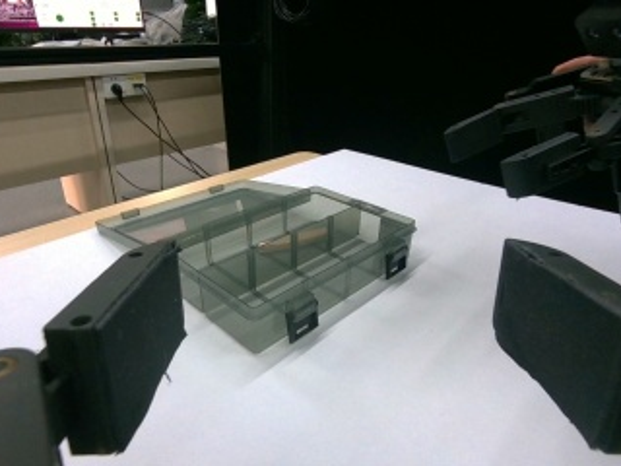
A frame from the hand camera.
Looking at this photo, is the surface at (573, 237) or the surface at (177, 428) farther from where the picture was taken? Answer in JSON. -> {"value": "surface at (573, 237)"}
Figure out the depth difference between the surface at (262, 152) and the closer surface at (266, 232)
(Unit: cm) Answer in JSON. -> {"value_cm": 67.5}
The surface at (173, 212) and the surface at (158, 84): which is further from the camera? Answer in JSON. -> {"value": "surface at (158, 84)"}
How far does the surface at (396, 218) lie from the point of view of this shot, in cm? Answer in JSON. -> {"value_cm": 39.2}
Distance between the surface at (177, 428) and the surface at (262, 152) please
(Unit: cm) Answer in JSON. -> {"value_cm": 93.5}
